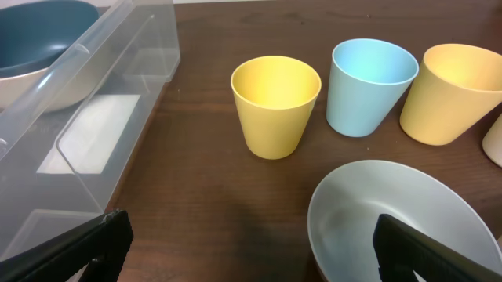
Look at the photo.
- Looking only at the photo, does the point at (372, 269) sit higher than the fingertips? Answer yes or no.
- No.
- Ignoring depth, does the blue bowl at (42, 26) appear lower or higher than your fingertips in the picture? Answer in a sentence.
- In the picture, the blue bowl at (42, 26) appears higher than the fingertips.
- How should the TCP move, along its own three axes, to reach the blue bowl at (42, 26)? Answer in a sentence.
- In the end effector's frame, the offset from the fingertips to the blue bowl at (42, 26) is 270mm to the left, 70mm up and 286mm forward.
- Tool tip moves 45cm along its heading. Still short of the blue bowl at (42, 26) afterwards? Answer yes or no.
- No
